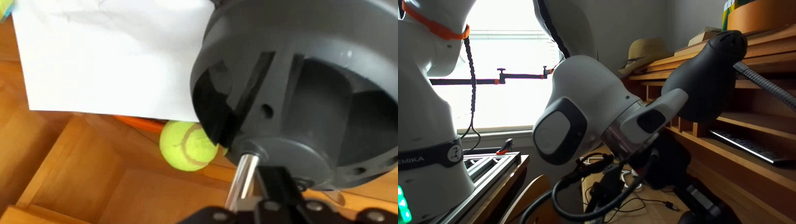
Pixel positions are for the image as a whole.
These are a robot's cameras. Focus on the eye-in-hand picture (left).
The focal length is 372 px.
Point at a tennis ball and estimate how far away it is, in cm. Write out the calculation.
Location: (188, 146)
Opposite edges: (166, 123), (203, 167)
Apparent size = sqrt((203 - 166)^2 + (167 - 123)^2) = 57 px
True size: about 6.1 cm
Depth = focal length * true size / apparent size = 372 * 6.1 / 57 = 39.8 cm
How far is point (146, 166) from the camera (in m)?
0.572
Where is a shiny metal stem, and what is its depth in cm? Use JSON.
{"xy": [244, 177], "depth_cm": 23.8}
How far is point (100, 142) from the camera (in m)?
0.530
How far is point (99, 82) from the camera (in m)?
0.381
